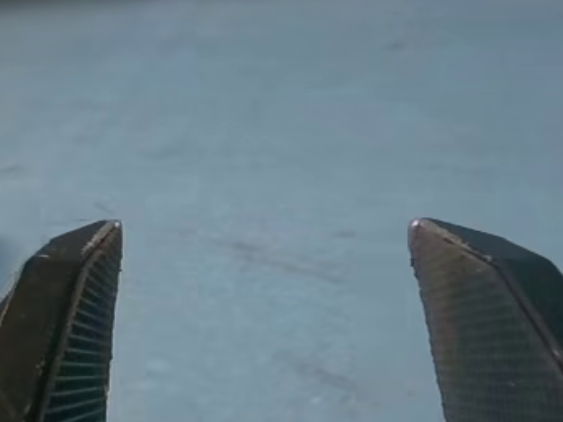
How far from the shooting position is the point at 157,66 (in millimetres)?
376

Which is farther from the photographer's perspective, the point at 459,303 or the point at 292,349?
the point at 292,349

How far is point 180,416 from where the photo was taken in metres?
0.198

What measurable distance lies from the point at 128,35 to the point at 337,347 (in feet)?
0.965

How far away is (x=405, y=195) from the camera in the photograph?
251mm

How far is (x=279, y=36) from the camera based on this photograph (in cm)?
36.9

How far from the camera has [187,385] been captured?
20.5 cm

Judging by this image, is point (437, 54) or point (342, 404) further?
point (437, 54)

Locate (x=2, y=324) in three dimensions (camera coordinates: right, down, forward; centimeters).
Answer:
(-3.1, 1.3, 7.0)

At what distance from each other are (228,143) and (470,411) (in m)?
0.222

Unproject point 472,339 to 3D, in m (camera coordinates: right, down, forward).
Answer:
(0.024, 0.017, 0.090)

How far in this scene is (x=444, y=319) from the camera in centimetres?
9.9

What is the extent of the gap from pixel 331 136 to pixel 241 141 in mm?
41

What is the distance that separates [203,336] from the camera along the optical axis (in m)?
0.218

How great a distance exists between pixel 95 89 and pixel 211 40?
7.6 centimetres

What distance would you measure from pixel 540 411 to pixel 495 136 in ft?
0.678

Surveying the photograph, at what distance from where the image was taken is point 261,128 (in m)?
0.302

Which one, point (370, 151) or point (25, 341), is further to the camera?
point (370, 151)

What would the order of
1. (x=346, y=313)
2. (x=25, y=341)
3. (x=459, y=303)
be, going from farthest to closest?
(x=346, y=313) → (x=459, y=303) → (x=25, y=341)

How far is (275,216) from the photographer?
25.4 centimetres

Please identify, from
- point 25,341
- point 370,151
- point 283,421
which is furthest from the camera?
point 370,151

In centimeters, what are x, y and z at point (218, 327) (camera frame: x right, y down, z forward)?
(-2.2, 3.9, 22.0)

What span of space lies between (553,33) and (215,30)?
18.7cm
